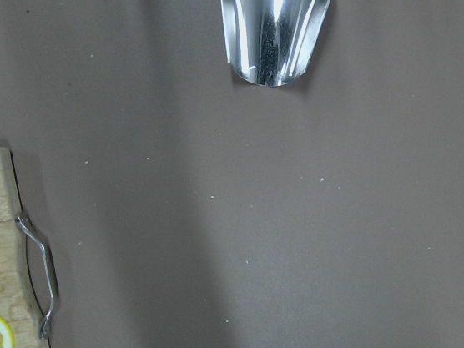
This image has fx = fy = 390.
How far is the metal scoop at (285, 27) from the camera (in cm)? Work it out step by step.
True span ≈ 8.2 cm
Edge pixels: (223, 27), (321, 27)
Span in the image = 321 − 223 = 98 px
Depth = focal length × true span / span in the image = 390 × 8.2 / 98 = 32.6 cm
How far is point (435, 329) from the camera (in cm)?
36.9
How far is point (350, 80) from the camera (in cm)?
35.0
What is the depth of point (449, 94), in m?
0.35
